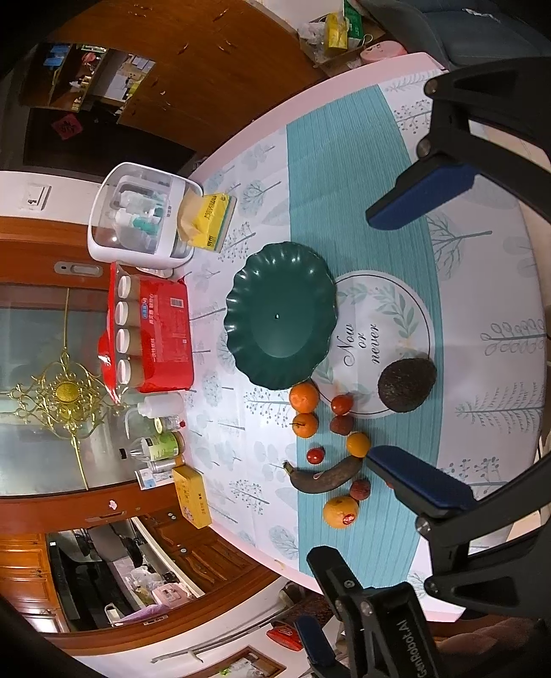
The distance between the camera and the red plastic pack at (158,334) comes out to 0.552 m.
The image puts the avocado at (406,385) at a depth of 0.255 m.
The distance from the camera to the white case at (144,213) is 0.553 m.
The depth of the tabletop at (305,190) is 0.409 m.
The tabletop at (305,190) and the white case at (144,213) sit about 0.446 m from each other.
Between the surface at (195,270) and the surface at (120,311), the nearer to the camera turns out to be the surface at (120,311).
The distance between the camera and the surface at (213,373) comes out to 0.567 m.
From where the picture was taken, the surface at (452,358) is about 0.269 m away.
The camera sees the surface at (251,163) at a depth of 0.507 m.
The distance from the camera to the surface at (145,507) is 0.624 m.
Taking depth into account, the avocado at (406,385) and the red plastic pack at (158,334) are 0.529 m apart.
